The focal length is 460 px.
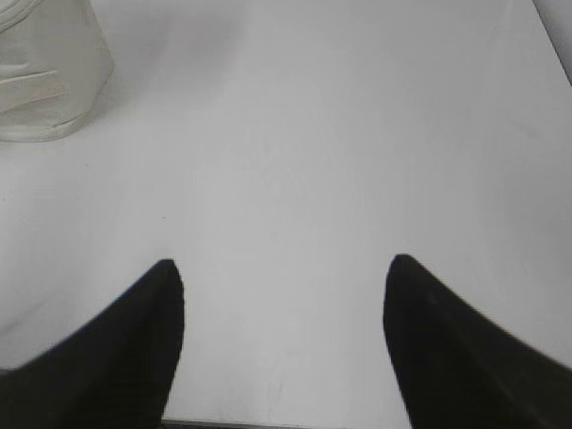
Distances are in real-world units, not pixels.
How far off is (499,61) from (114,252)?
1.456ft

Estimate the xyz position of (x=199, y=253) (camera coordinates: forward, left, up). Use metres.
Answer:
(0.386, 0.072, -0.032)

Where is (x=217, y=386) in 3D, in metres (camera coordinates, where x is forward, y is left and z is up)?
(0.333, 0.048, -0.121)

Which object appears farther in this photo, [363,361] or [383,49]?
[383,49]

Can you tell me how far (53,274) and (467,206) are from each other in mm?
354

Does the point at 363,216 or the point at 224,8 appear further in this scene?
the point at 224,8

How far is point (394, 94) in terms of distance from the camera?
480 mm

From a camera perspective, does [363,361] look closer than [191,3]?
Yes

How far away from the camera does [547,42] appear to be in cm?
52.2

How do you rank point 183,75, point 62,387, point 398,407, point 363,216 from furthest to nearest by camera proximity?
point 183,75
point 363,216
point 398,407
point 62,387

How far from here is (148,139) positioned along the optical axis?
1.475ft

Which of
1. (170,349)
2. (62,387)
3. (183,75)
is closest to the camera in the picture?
(62,387)

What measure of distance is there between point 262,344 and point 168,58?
33.0cm

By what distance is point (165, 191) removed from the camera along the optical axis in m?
0.42

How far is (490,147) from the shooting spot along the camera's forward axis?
446 mm

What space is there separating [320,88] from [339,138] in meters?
0.07

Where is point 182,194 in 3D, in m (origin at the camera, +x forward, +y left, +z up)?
(0.416, 0.093, 0.018)

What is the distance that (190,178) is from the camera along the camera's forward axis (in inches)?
16.75

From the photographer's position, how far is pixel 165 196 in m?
0.42

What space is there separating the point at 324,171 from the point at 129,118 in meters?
0.20

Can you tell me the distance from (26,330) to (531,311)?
15.11 inches

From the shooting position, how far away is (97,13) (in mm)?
542

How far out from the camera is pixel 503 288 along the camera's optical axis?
37.2 cm
